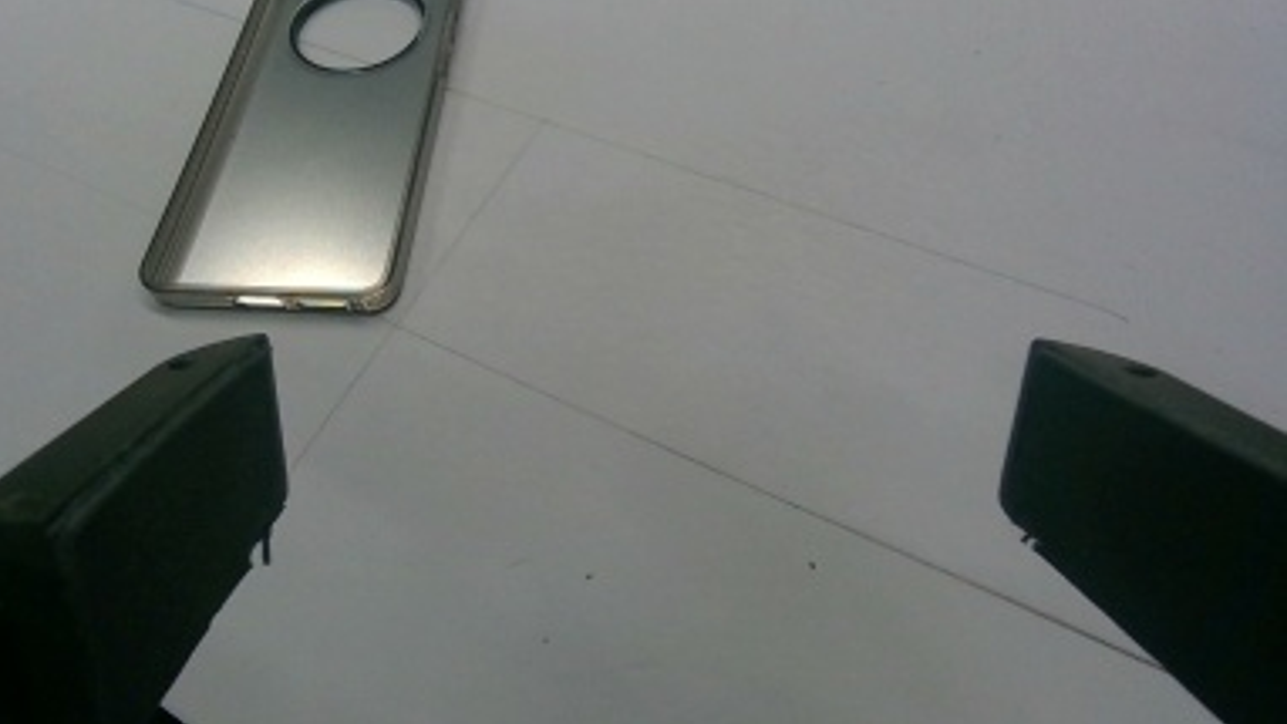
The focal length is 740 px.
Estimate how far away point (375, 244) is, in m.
0.23
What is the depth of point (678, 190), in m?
0.24
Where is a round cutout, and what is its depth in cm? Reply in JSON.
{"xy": [362, 21], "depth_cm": 29.1}
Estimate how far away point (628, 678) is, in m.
0.17
